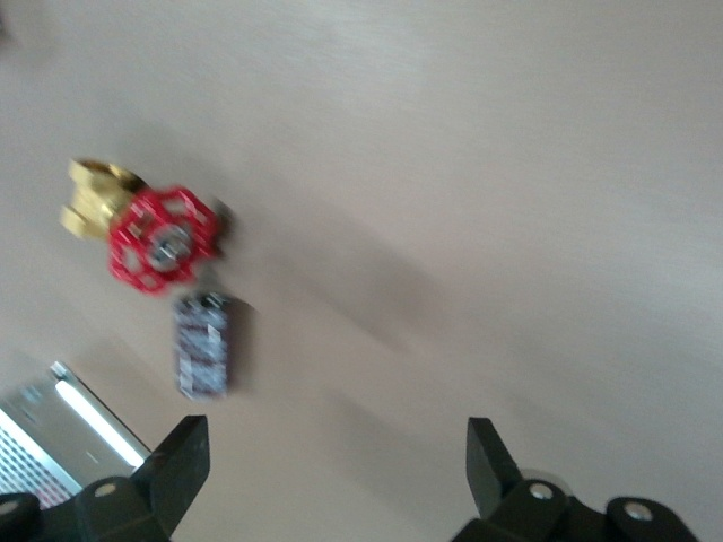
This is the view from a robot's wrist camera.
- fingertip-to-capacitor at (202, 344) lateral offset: Left by 67 millimetres.
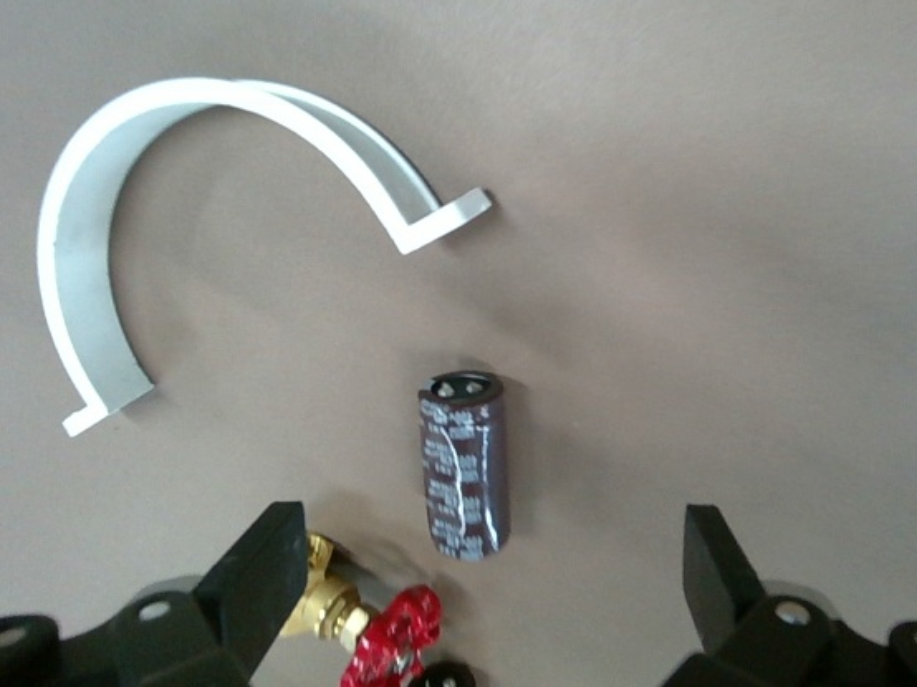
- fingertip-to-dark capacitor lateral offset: Left by 13 millimetres.
